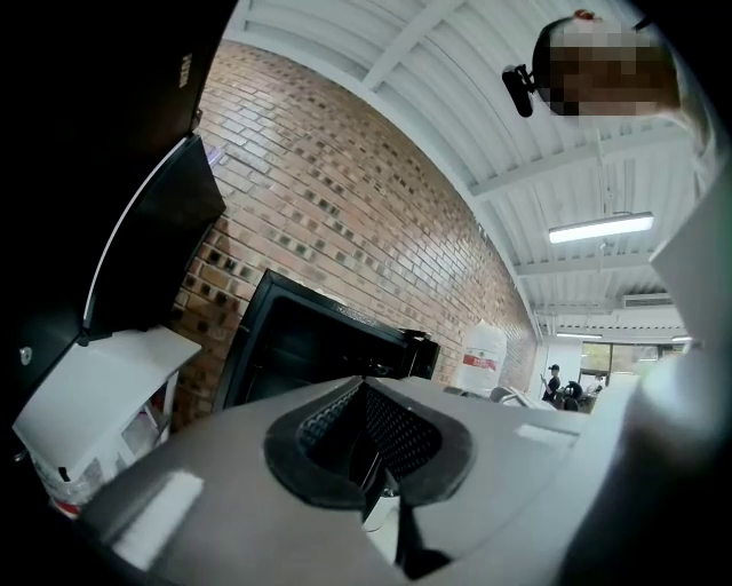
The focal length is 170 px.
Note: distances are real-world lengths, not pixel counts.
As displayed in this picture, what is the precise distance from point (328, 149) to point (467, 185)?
1.730 m

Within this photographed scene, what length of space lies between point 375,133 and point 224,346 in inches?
55.80

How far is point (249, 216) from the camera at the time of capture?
1.839 ft

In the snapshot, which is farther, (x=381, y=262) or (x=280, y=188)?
(x=381, y=262)

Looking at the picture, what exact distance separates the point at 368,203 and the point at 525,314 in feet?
11.972

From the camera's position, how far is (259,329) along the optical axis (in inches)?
10.21

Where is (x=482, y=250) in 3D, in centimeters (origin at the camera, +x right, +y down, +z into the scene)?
(118.0, -42.5, 152.2)

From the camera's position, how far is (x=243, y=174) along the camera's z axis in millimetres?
536

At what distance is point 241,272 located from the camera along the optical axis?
1.796ft

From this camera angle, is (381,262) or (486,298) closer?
(381,262)

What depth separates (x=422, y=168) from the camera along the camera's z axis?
110.5 centimetres

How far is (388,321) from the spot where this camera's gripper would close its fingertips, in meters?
0.780

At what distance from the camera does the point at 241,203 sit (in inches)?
21.37

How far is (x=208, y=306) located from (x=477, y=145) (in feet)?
7.606

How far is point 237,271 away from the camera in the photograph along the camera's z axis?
54.0 cm

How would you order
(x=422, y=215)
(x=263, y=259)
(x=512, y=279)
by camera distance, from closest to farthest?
1. (x=263, y=259)
2. (x=422, y=215)
3. (x=512, y=279)

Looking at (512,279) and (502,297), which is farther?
(512,279)

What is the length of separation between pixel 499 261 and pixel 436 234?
1331 mm

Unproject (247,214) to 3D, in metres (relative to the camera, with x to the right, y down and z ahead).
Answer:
(-0.451, -0.299, 0.556)

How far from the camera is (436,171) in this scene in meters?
1.199

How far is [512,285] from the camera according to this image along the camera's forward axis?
6.912 feet

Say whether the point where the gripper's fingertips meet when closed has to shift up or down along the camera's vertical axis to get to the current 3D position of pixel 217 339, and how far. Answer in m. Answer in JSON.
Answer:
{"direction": "down", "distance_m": 0.114}

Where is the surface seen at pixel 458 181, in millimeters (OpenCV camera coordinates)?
(897, -1071, 1380)

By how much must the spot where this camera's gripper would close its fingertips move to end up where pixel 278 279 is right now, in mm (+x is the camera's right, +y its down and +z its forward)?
(-157, -75, 169)

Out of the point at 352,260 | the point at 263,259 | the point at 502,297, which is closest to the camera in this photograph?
the point at 263,259

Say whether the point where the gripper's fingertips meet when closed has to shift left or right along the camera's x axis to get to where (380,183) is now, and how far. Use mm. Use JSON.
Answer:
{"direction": "right", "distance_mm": 79}

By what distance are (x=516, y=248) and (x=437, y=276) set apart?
7.151 feet
